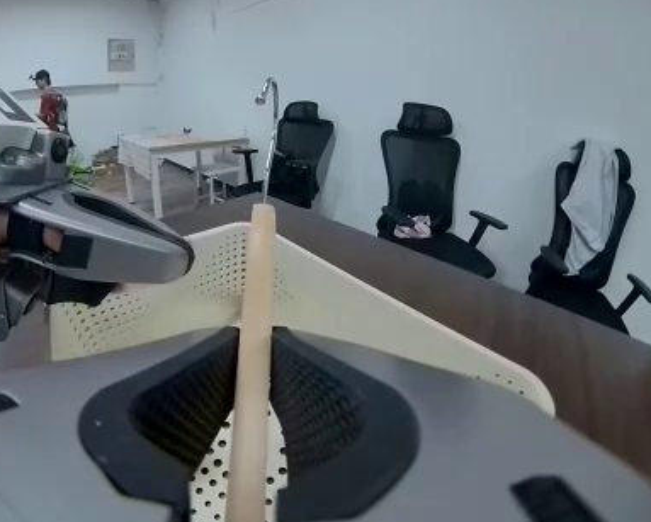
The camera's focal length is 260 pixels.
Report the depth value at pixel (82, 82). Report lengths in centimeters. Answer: 210.4 cm
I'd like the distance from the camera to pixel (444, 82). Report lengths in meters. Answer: 1.344 m
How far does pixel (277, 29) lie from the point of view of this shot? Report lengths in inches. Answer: 67.2 in
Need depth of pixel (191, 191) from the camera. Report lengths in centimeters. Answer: 276.3 cm
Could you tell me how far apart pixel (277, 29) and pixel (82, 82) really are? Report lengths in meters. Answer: 3.292 m
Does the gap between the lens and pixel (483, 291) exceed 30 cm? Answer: Yes
